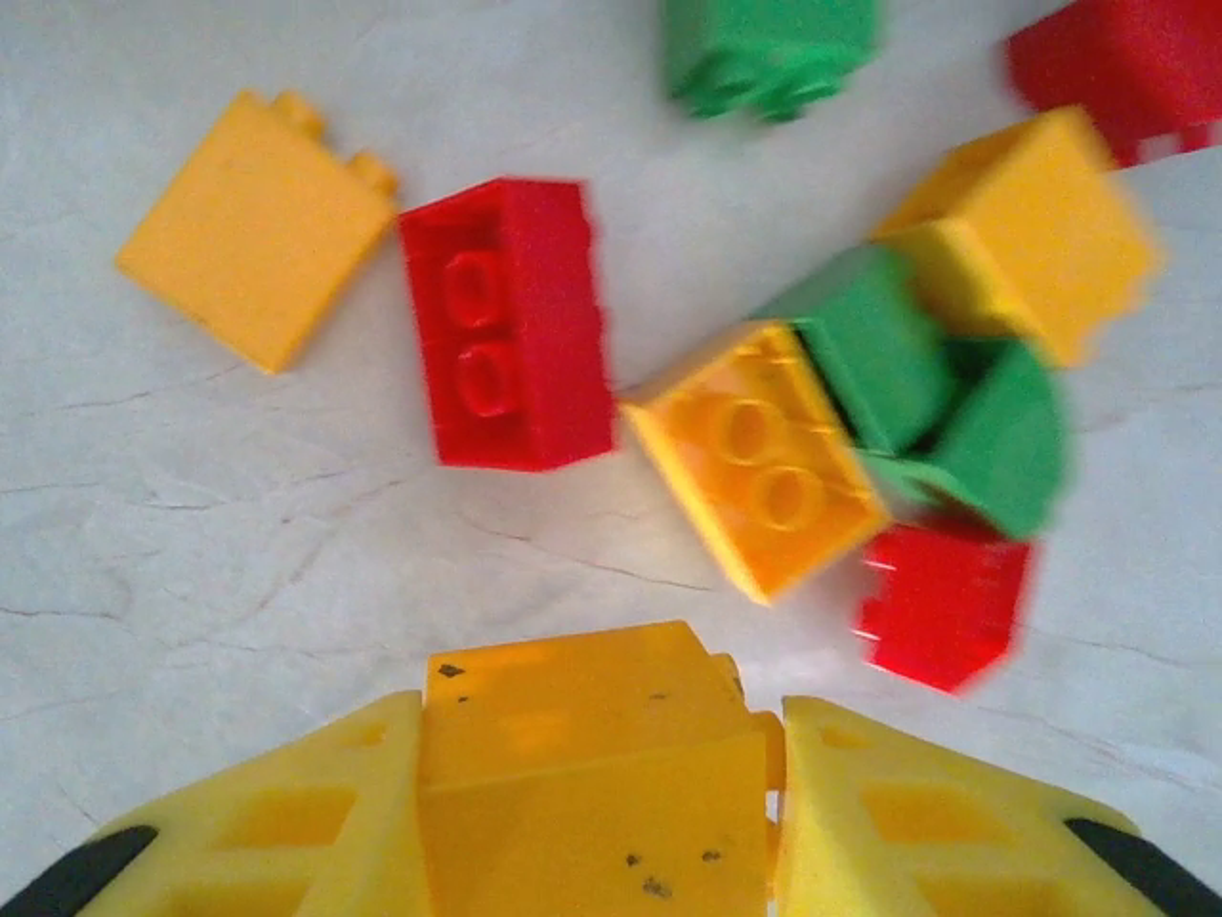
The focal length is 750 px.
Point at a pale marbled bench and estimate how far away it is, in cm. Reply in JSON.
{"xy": [231, 575], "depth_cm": 15.1}
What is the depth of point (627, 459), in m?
0.164
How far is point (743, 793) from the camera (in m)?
0.077
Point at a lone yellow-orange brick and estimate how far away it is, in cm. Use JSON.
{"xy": [258, 230], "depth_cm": 12.9}
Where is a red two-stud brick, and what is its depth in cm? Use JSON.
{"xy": [506, 325], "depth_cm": 13.1}
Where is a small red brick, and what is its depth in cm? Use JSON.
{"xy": [946, 602], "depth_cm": 15.1}
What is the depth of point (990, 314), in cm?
14.6
